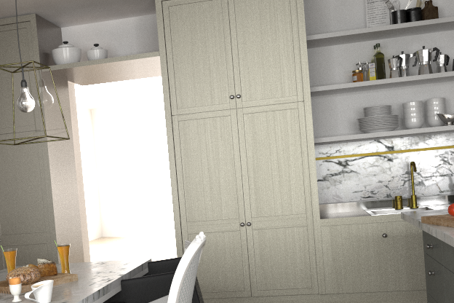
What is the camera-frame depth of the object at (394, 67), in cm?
461.5
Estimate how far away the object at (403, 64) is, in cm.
473.4
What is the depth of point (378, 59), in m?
4.697
